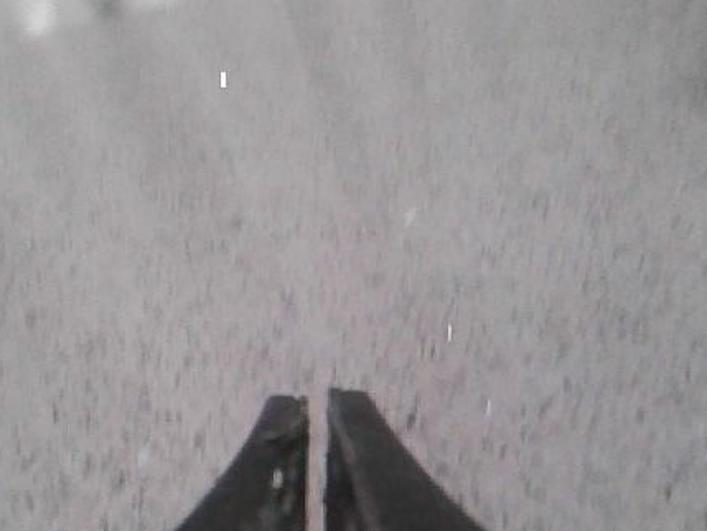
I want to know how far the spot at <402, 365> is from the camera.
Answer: 219 millimeters.
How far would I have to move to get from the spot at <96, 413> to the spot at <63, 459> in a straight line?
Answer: 17 millimeters.
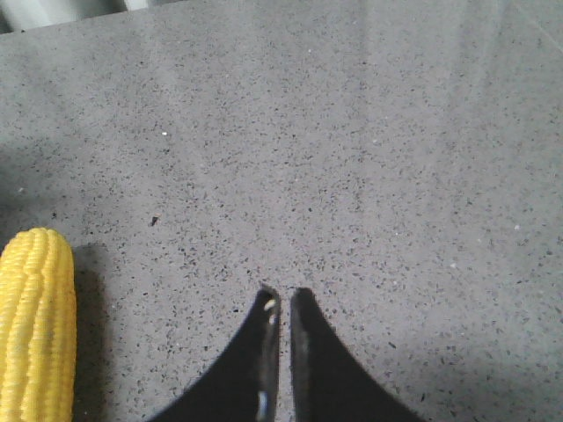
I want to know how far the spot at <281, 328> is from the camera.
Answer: 93 millimeters.
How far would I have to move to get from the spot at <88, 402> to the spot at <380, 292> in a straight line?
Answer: 165 millimeters.
